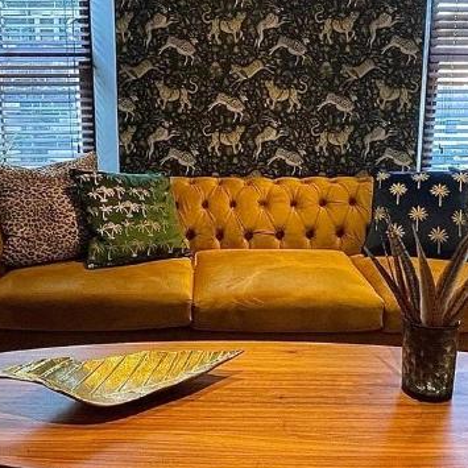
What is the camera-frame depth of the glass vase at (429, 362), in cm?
137.5
